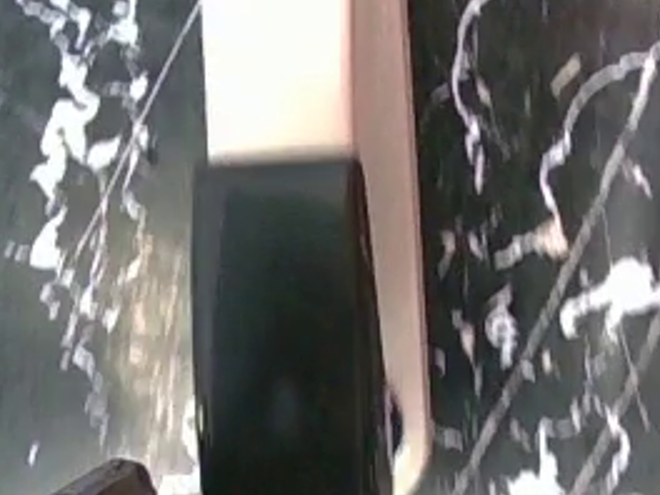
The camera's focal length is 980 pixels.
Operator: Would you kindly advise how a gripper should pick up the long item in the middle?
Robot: Close the fingers gently on its two long sides and lift it slowly, keeping it level.
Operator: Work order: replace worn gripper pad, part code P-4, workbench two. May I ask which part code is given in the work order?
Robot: The part code given is P-4.
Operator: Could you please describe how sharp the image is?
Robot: Rather soft and blurry.
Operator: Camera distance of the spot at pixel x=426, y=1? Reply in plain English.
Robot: Seen from the camera, the spot at pixel x=426, y=1 lies at a depth of 7.7 inches.
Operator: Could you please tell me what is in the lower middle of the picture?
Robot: It is a smooth, black, block-shaped object or part, though its exact identity is unclear.
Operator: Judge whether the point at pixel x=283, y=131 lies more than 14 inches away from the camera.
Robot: no
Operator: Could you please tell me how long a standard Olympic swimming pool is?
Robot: 50 metres
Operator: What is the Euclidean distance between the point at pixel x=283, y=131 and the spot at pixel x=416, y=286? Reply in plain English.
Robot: The point at pixel x=283, y=131 and the spot at pixel x=416, y=286 are 2.2 inches apart.
